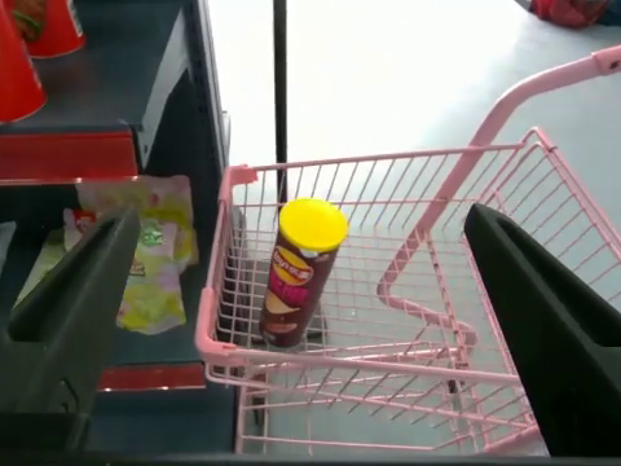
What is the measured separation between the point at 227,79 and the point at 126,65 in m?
1.980

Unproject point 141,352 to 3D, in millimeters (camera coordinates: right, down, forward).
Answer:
(-263, 187, 635)

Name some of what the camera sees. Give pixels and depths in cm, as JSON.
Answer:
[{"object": "maroon can", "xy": [302, 278], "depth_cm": 44.9}]

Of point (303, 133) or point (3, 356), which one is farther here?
point (303, 133)

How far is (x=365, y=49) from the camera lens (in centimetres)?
260.9

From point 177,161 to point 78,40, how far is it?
0.850 feet

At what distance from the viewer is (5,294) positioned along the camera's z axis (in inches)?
26.97

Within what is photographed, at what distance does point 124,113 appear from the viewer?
0.342 m

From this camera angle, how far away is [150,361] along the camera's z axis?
0.628 metres

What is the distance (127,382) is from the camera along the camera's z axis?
63.1cm

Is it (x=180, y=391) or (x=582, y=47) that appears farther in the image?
(x=582, y=47)

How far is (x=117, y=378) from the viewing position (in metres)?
0.628

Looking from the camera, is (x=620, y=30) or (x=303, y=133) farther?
(x=620, y=30)

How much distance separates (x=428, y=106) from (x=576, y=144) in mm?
679

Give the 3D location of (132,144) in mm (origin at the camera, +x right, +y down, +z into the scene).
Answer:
(-147, -73, 336)

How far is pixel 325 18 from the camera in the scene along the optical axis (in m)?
2.821

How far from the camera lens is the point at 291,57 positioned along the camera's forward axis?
249.8cm

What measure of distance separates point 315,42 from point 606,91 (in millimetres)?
1601
